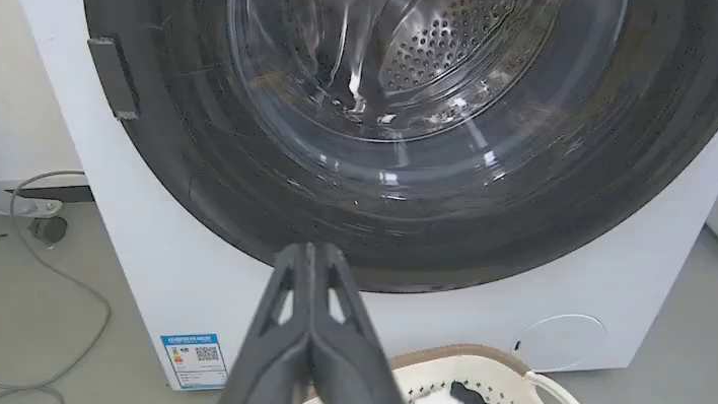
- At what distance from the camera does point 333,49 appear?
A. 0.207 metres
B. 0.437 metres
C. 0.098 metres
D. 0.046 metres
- B. 0.437 metres
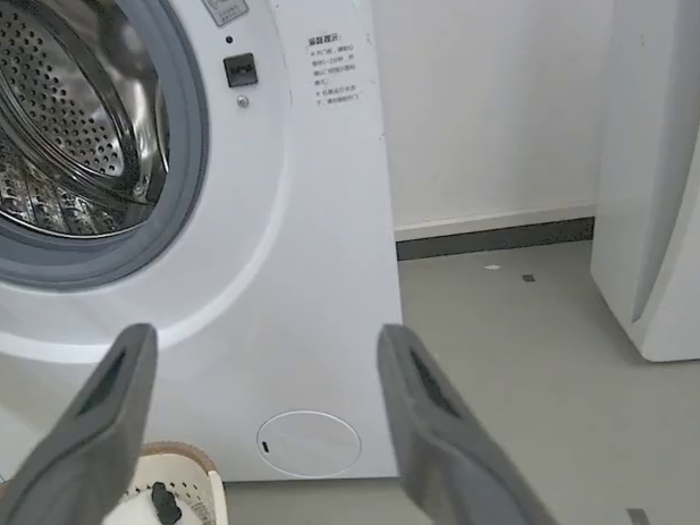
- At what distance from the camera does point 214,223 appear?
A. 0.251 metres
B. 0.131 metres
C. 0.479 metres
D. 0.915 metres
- C. 0.479 metres
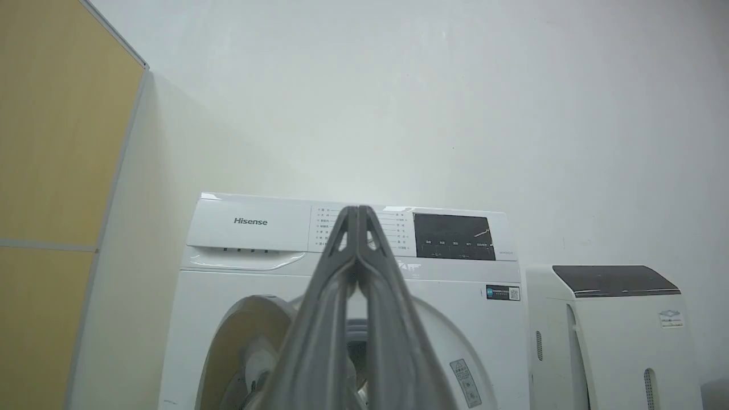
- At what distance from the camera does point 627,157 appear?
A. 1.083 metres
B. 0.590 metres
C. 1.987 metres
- A. 1.083 metres
